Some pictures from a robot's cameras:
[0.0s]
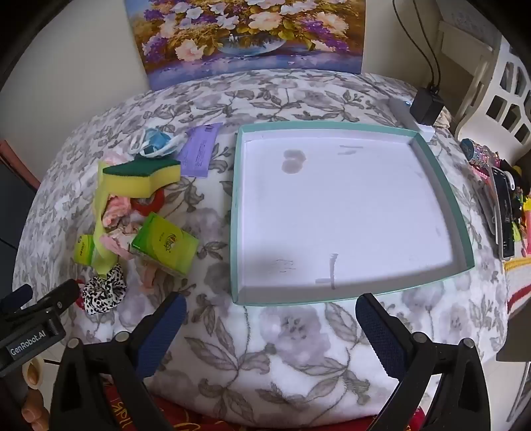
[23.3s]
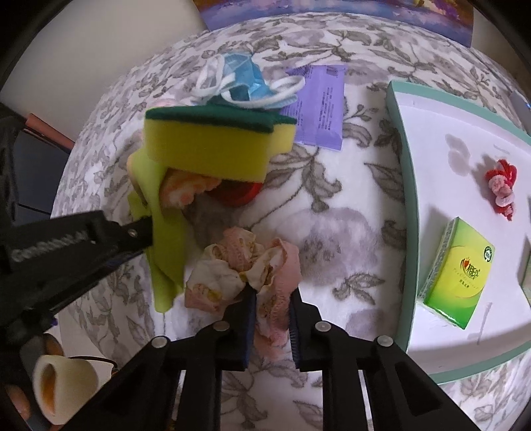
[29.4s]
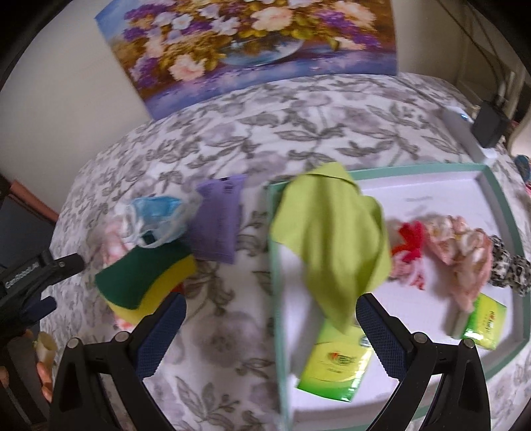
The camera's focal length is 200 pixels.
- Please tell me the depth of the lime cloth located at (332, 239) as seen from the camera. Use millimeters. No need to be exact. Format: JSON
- {"estimate_mm": 151}
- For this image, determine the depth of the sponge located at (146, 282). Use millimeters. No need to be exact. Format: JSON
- {"estimate_mm": 138}
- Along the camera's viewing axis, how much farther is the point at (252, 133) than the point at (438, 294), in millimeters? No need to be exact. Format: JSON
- {"estimate_mm": 139}
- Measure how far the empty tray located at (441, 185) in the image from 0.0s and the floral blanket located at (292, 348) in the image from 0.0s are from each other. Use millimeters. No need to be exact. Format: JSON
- {"estimate_mm": 290}
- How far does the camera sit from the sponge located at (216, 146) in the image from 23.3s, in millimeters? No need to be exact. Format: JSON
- {"estimate_mm": 78}
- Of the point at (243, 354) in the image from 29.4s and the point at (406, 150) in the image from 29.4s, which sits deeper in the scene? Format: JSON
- {"estimate": "point at (406, 150) in the image from 29.4s"}
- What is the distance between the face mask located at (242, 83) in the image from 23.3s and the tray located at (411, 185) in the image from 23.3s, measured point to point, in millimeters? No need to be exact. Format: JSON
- {"estimate_mm": 131}
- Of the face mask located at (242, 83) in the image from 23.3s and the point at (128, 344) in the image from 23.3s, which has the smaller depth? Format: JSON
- {"estimate": "face mask located at (242, 83) in the image from 23.3s"}
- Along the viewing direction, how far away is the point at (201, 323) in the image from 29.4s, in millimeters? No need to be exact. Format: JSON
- {"estimate_mm": 184}
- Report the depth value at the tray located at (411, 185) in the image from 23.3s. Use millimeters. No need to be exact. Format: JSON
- {"estimate_mm": 105}
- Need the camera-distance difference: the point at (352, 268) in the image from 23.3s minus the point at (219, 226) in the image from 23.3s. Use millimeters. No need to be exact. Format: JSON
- {"estimate_mm": -33}
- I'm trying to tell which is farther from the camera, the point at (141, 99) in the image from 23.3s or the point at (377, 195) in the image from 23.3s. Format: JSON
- {"estimate": "point at (141, 99) in the image from 23.3s"}
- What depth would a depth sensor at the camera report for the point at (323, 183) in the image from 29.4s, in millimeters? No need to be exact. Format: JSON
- {"estimate_mm": 162}
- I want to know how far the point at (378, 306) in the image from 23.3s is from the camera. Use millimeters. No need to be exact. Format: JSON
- {"estimate_mm": 118}
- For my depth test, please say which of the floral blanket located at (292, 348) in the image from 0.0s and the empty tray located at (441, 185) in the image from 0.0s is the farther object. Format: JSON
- {"estimate": "empty tray"}
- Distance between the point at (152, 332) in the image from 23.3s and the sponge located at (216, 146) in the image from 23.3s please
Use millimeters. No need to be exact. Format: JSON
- {"estimate_mm": 187}
